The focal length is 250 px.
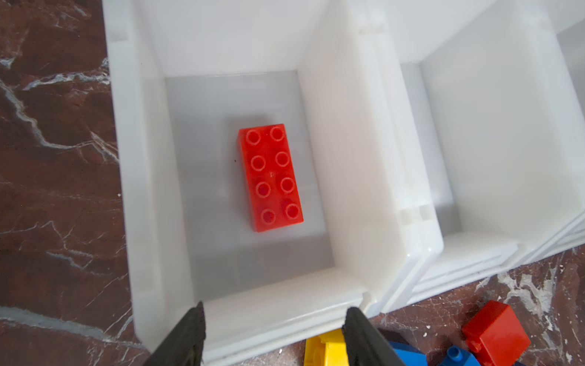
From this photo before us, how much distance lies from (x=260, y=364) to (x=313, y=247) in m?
0.079

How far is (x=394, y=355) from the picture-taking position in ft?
0.237

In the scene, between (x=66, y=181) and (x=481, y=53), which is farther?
(x=481, y=53)

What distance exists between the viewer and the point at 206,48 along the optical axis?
150mm

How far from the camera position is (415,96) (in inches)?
9.08

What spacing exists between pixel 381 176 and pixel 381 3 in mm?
85

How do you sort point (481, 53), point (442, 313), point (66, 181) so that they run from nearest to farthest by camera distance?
point (66, 181) < point (481, 53) < point (442, 313)

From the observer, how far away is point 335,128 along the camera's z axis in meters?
0.158

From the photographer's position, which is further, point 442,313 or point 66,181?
point 442,313

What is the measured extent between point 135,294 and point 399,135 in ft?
0.419

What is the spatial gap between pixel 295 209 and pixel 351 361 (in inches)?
3.28

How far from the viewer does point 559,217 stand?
16.5cm

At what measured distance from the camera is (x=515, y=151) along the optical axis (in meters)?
0.180

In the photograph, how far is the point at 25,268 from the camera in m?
0.134

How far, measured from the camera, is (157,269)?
0.288ft

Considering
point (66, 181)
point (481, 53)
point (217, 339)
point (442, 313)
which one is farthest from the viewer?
point (442, 313)

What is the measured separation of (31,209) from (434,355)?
295mm

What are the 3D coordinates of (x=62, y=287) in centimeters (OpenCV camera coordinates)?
(-13.6, 5.7, 13.9)

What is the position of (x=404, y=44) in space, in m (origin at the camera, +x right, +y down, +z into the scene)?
(0.086, -0.101, 0.200)

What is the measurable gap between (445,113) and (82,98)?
0.277 m

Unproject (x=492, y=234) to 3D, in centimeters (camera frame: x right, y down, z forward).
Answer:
(14.9, 3.6, 20.0)

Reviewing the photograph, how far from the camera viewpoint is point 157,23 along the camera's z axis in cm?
12.3

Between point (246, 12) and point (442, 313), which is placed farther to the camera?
point (442, 313)
